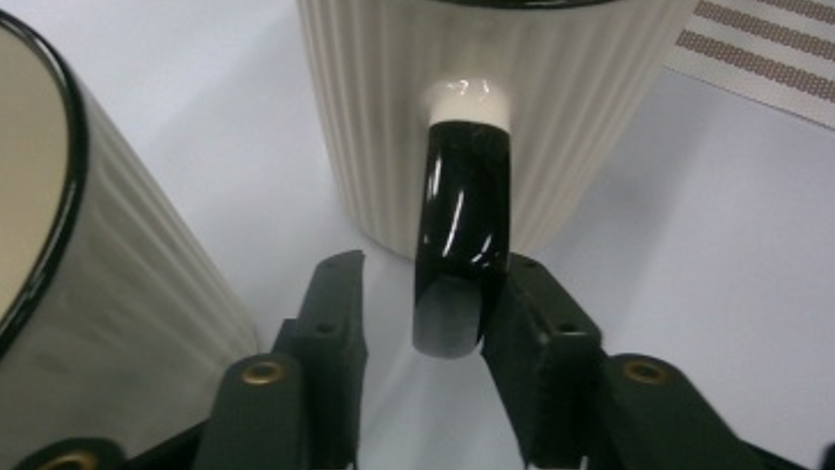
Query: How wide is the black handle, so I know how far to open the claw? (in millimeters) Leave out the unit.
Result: 13
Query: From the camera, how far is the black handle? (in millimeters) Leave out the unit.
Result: 73
